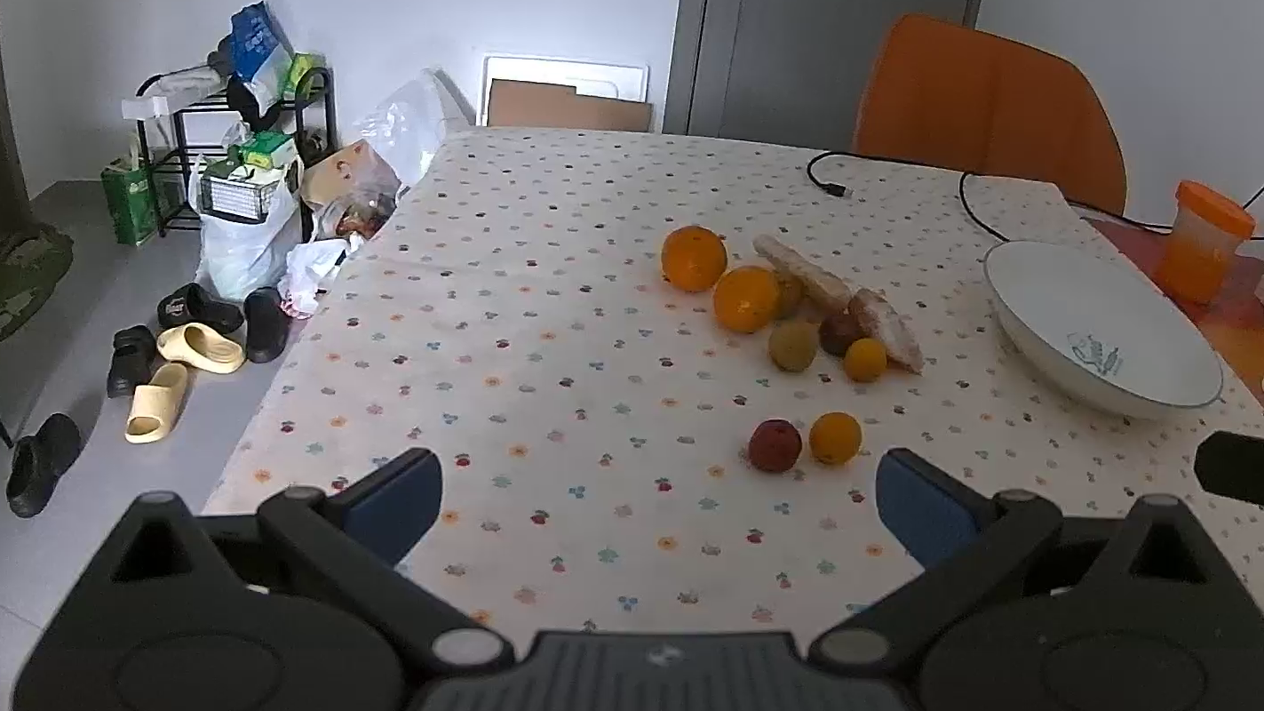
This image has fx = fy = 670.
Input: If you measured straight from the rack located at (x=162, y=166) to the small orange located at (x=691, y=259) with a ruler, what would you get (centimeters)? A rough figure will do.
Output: Around 208 cm.
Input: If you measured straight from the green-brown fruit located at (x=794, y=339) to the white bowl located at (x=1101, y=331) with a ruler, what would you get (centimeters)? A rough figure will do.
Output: Around 28 cm.
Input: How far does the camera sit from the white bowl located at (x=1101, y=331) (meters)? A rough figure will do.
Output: Around 0.44 m.
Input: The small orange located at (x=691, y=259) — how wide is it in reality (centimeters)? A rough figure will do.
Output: Around 4 cm.
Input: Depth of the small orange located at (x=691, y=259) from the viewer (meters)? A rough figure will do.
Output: Around 0.41 m.
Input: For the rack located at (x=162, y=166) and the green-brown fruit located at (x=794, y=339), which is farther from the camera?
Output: The rack.
